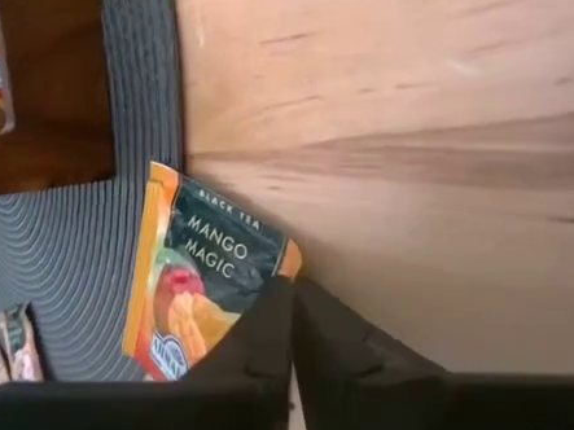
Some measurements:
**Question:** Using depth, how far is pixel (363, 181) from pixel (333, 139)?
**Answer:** ~0.012 m

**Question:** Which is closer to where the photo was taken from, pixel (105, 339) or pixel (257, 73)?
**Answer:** Pixel (257, 73)

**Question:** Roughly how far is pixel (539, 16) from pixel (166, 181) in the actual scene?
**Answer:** ~0.102 m

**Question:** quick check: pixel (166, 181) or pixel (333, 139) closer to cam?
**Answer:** Pixel (333, 139)

